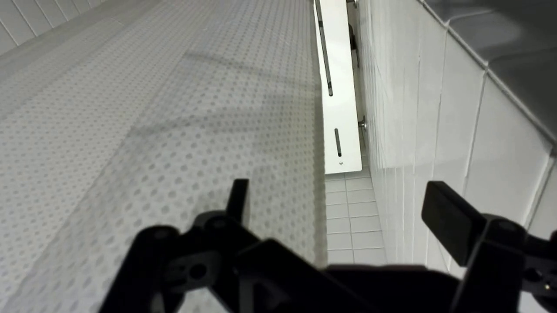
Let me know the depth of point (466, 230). 12.5 cm.
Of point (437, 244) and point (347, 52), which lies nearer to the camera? Point (437, 244).
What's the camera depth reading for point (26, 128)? 32.9 cm.
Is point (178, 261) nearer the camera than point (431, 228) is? Yep.
